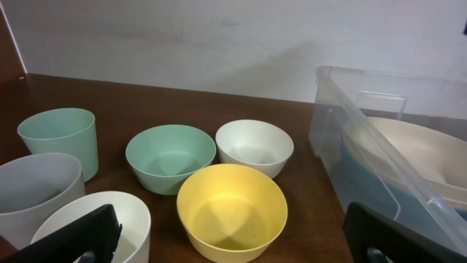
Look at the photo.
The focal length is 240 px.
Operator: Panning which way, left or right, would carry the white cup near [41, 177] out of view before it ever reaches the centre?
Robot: Right
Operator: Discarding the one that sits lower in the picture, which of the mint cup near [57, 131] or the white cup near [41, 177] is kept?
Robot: The mint cup
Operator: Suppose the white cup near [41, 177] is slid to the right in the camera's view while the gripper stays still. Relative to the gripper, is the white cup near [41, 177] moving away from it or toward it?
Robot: Toward it
